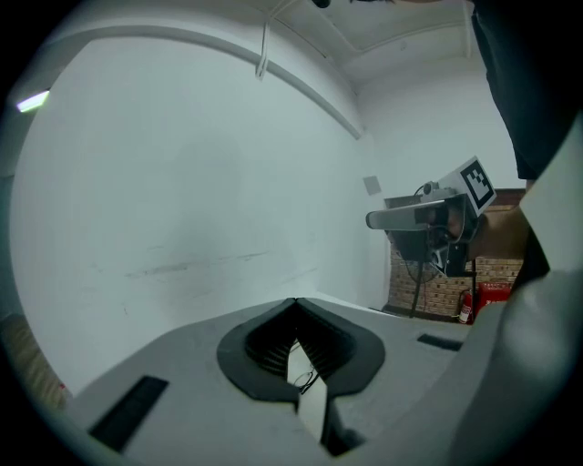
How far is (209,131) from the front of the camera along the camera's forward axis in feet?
1.316

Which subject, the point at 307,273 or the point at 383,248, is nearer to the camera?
the point at 307,273

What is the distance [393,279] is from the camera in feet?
4.443

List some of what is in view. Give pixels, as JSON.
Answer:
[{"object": "glasses", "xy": [305, 381]}]

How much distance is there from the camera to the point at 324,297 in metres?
0.691

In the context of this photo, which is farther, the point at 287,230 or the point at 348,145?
the point at 348,145

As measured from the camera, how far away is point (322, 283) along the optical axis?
0.819 metres

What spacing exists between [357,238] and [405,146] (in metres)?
1.165

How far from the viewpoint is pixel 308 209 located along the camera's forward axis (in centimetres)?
74.4

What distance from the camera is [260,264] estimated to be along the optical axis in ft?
1.819

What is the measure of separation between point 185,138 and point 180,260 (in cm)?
41.5

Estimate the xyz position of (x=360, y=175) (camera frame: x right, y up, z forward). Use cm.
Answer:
(69.3, 58.1, 127.2)

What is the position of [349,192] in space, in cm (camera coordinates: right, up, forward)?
(47.1, 32.7, 107.4)

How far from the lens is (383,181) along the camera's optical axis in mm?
1292

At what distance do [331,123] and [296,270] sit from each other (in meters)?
1.183

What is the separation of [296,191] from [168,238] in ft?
1.891

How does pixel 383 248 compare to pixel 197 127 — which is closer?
pixel 197 127

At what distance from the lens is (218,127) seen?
1.378ft
